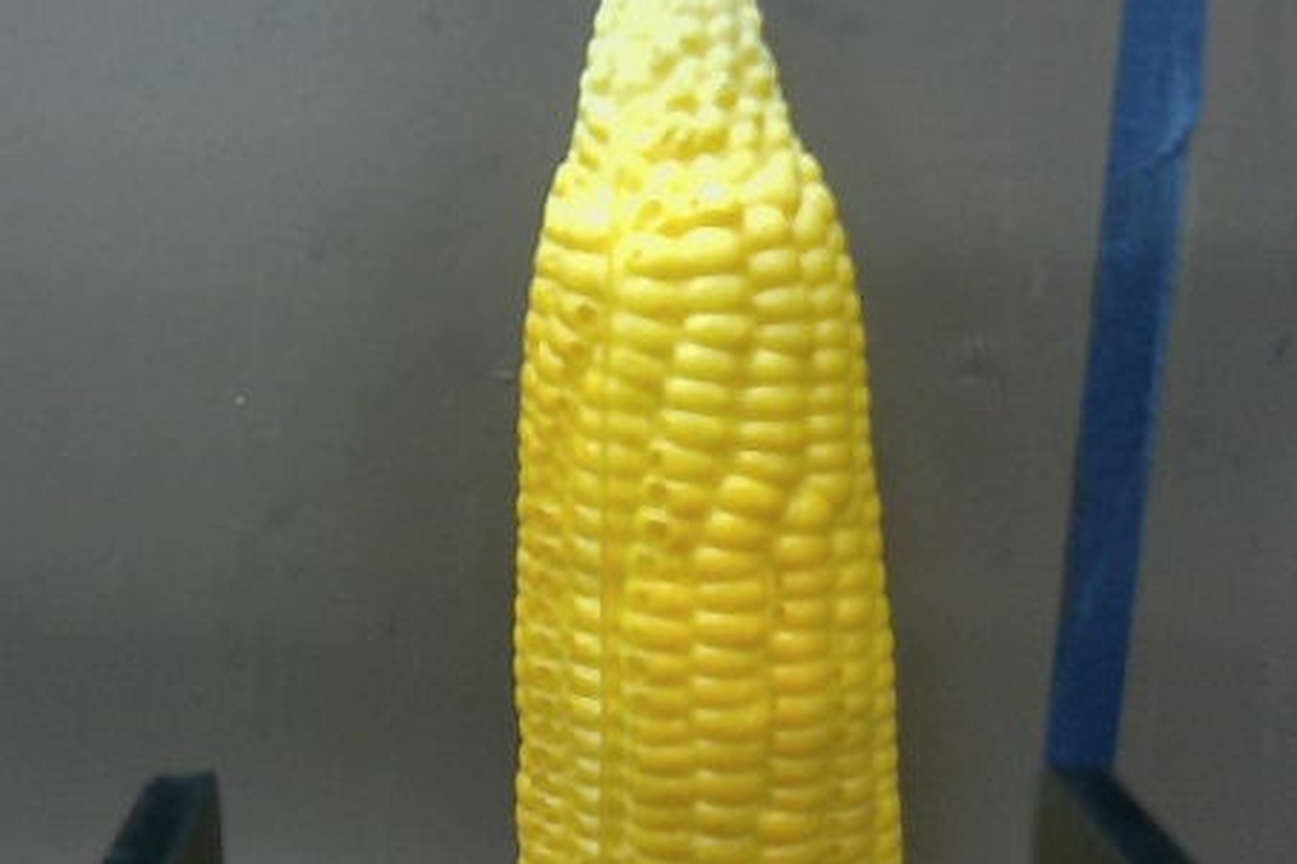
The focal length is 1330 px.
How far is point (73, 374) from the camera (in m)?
0.210
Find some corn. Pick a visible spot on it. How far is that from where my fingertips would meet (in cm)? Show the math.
Where the fingertips would meet: at (615, 800), depth: about 16.0 cm
Corn: at (707, 650), depth: about 15.3 cm
Ahead = object depth - fingertip depth = 15.3 - 16.0 = -0.7 cm
Right of the fingertips: about 1.0 cm
Down from the fingertips: about -2.0 cm
Distance = sqrt(ahead^2 + right^2 + down^2) = sqrt((-0.7)^2 + 1.0^2 + (-2.0)^2) = 2.3 cm
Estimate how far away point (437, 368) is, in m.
0.200
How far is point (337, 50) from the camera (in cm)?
19.4
